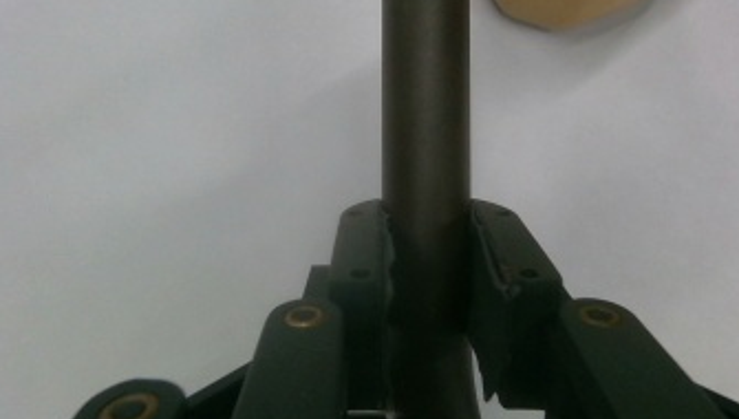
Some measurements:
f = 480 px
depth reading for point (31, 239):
13.6cm
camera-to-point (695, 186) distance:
16.5cm
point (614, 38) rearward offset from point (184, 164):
2.8cm
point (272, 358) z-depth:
6.1cm
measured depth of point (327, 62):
15.7cm
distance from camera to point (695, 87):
17.3cm
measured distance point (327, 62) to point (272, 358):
11.7cm
